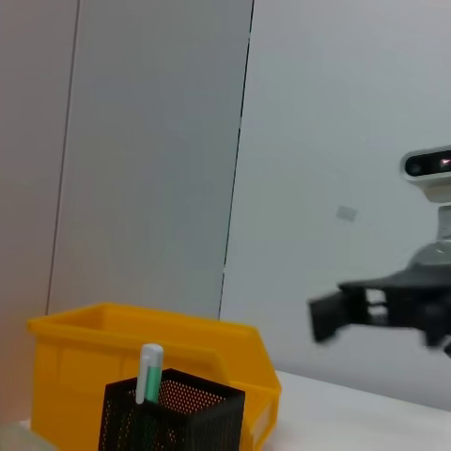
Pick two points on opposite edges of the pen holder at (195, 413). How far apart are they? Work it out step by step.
Physical span ≈ 9.7 cm
Edge pixels: (102, 410), (242, 410)
Span in pixels = 242 - 102 = 140 px
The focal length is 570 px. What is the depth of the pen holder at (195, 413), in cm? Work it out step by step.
Depth = focal length × physical span / span in pixels = 570 × 9.7 / 140 = 39.5 cm
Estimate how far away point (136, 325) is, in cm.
64.0
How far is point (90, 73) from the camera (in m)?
0.642
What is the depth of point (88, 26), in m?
0.633
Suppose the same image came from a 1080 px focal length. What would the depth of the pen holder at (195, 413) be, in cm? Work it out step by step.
Depth = focal length × physical span / span in pixels = 1080 × 9.7 / 140 = 74.8 cm
